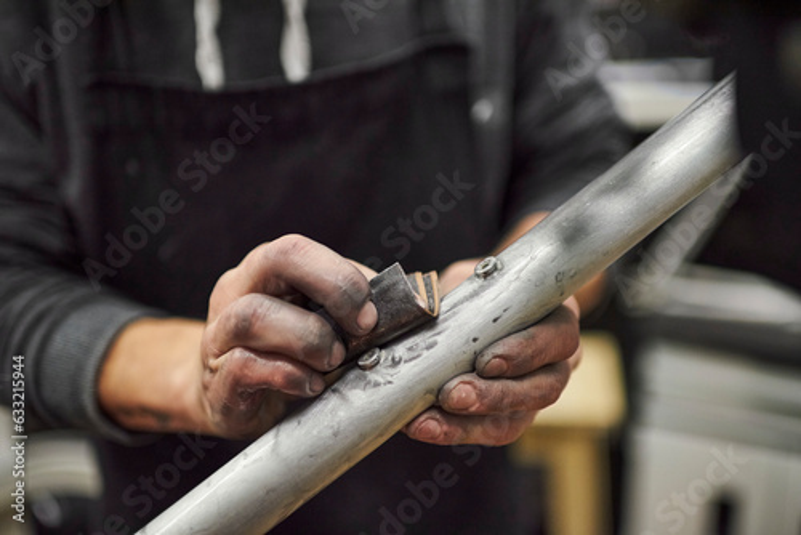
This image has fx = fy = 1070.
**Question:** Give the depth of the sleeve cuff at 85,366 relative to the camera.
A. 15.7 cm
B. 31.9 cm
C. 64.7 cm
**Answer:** C. 64.7 cm

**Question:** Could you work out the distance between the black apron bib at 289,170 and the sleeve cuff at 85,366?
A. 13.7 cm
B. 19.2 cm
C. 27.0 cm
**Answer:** B. 19.2 cm

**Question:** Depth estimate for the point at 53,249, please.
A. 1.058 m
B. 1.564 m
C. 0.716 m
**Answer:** C. 0.716 m

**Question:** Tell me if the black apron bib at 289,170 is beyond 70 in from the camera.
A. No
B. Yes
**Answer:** A. No

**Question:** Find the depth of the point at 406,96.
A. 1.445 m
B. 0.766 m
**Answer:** B. 0.766 m

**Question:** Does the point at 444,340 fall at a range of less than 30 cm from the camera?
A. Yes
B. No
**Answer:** B. No

